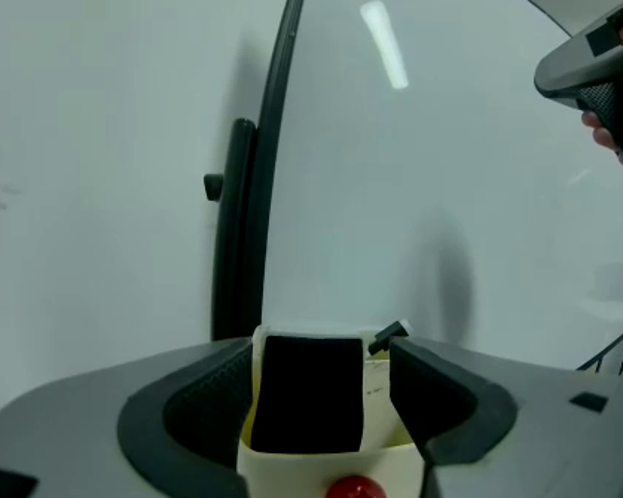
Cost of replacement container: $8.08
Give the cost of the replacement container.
The replacement container costs $8.08.
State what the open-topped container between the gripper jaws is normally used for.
It is normally used for holding or storing things.
Not the pixel distance, the real one: how far is the spot at [482, 149] from point [159, 262] (millimetres)? A rough figure will do. Spell it out.
Three hundred sixty-two millimetres
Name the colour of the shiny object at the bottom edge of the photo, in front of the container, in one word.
Red
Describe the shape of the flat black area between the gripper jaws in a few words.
Roughly square with rounded corners
I'd like the distance from the camera to the spot at [482, 149]. (in millimetres) A rough figure will do. Spell it out.
Two hundred two millimetres
